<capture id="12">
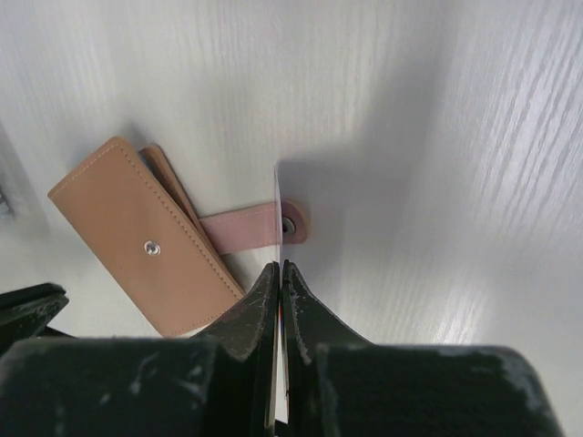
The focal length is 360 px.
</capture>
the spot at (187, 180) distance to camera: 17.5 cm
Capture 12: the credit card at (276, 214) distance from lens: 16.4 cm
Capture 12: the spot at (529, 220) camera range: 12.5 cm
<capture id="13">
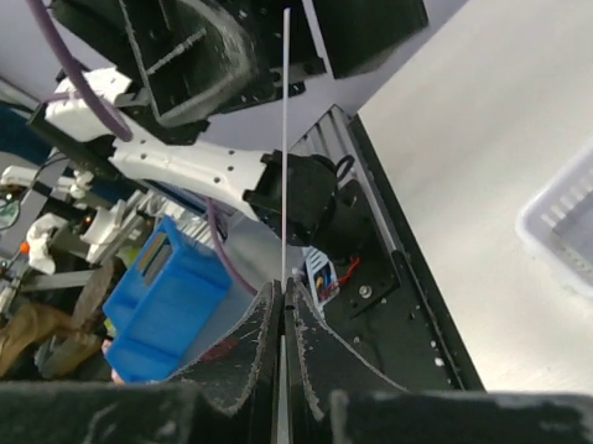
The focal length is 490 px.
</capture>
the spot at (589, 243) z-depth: 36.1 cm
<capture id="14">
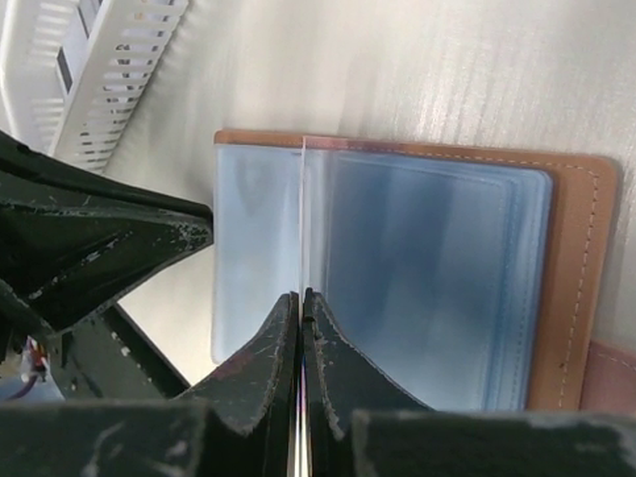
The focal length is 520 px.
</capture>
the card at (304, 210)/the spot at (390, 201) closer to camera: The spot at (390, 201)
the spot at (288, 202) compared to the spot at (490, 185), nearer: The spot at (490, 185)
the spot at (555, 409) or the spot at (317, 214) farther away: The spot at (317, 214)
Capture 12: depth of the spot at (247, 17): 12.7 cm
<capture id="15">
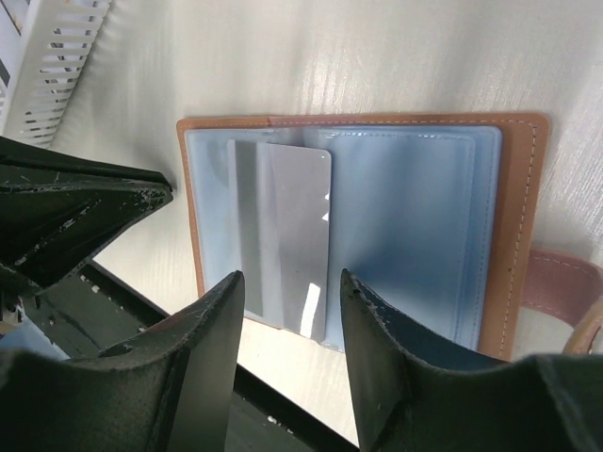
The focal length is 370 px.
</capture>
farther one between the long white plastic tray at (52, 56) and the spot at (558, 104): The long white plastic tray at (52, 56)
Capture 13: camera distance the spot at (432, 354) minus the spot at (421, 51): -25.5 cm
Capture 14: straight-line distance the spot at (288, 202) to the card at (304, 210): 0.8 cm
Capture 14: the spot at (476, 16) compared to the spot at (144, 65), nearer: The spot at (476, 16)
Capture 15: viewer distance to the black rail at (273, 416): 22.1 cm
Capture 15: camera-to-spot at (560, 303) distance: 11.8 cm
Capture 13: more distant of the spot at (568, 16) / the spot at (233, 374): The spot at (568, 16)
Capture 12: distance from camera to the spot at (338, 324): 8.5 cm
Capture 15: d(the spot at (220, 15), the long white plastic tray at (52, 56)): 10.1 cm
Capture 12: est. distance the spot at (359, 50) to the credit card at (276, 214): 7.6 cm
